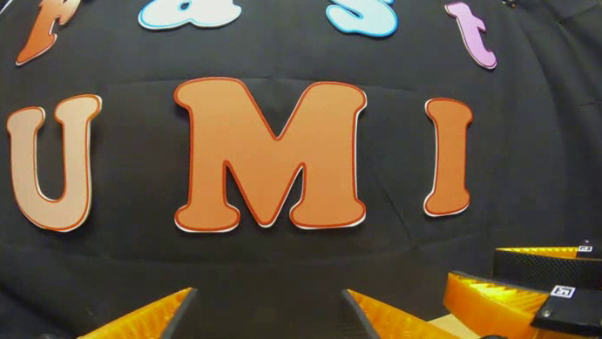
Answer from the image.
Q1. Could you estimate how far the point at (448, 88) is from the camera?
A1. 461 millimeters

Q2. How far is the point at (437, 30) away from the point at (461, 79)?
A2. 131 millimeters

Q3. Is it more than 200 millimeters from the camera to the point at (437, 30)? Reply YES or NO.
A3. YES

